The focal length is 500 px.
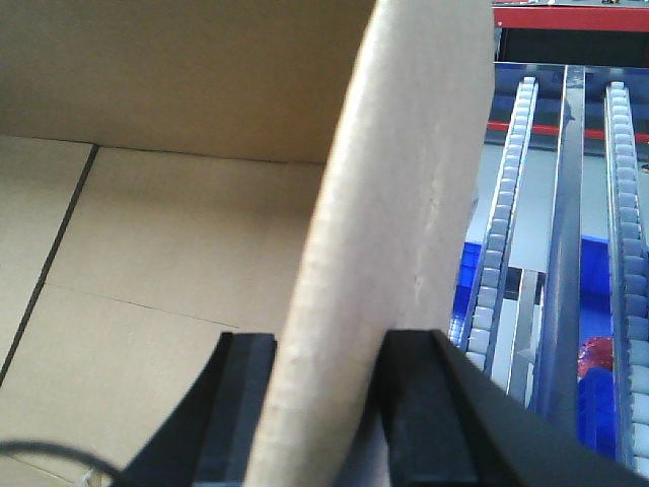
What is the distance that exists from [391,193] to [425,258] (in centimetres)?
4.7

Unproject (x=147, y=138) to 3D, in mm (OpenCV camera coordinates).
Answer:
(-139, -69, 399)

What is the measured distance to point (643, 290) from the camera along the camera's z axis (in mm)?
641

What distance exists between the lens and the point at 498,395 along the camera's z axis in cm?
8.5

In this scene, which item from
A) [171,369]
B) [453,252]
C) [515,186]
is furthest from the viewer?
[515,186]

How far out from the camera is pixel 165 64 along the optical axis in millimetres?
280

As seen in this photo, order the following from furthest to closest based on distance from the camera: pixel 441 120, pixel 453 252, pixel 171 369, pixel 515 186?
pixel 515 186
pixel 171 369
pixel 453 252
pixel 441 120

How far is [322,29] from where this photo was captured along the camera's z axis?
211 millimetres

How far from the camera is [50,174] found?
44.4 cm

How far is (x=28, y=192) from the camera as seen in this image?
0.442 meters

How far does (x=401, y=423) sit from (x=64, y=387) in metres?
0.362

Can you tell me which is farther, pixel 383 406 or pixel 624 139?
pixel 624 139

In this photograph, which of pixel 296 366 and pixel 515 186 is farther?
pixel 515 186

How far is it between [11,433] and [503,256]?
1.982 ft

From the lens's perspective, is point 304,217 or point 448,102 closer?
point 448,102

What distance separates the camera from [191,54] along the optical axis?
0.262 metres

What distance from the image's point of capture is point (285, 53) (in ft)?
0.773

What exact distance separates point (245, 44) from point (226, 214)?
0.163 m

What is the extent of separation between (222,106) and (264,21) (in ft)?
0.337

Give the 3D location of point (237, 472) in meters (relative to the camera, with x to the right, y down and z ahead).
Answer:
(-0.012, 0.035, 0.072)

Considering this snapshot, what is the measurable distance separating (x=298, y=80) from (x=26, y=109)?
259 mm

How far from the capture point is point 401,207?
0.112 meters

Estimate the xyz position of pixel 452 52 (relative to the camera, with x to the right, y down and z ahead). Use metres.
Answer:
(0.038, -0.051, 0.149)
